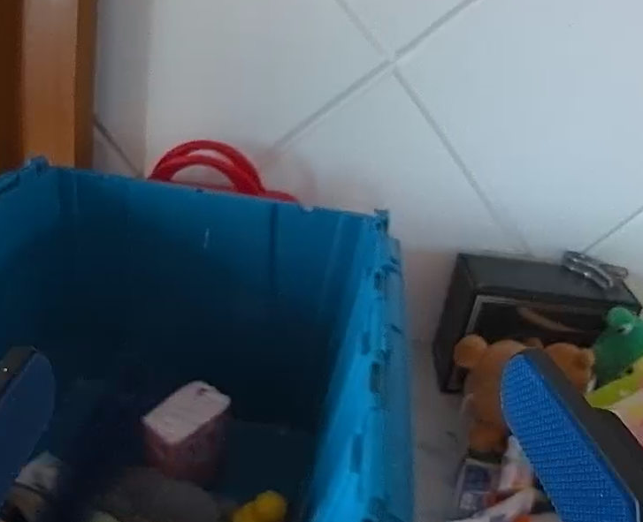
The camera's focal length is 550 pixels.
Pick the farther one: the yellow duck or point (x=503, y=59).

point (x=503, y=59)

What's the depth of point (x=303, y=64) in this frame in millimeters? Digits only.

706

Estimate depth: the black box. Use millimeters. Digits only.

689

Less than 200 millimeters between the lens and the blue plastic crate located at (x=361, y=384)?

No.

